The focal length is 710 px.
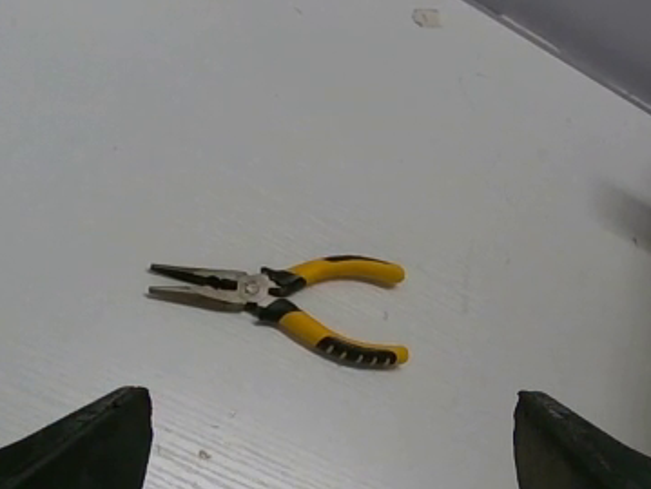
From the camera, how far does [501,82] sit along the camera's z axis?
2.092 feet

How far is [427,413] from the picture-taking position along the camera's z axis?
441 millimetres

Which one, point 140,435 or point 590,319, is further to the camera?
point 590,319

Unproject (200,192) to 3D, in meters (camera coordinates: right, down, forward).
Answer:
(-0.080, -0.032, 0.471)

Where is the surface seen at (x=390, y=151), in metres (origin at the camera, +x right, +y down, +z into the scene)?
(0.050, -0.069, 0.548)

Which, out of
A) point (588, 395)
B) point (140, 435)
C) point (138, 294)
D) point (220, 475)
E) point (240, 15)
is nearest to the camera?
point (140, 435)

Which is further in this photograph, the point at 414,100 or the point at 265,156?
the point at 414,100

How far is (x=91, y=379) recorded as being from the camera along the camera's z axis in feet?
1.262

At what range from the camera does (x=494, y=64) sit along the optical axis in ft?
2.127

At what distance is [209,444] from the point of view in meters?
0.386

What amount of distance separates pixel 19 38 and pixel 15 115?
6.3cm

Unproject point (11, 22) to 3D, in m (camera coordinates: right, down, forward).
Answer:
(-0.206, -0.144, 0.492)

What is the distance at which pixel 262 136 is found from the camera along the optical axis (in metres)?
0.513

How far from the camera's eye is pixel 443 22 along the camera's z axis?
0.654m

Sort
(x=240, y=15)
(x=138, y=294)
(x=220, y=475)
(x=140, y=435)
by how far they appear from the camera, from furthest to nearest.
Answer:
(x=240, y=15) > (x=138, y=294) > (x=220, y=475) > (x=140, y=435)

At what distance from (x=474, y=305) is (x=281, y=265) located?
0.141m

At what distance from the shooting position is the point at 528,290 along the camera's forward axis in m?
0.524

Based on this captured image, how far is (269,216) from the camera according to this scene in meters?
0.479

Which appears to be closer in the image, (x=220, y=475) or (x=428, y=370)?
(x=220, y=475)

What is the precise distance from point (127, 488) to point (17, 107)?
382 millimetres

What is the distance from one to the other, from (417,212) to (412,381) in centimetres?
13.4

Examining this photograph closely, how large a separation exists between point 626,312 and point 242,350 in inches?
12.32

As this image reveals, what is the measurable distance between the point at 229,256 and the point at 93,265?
0.268ft
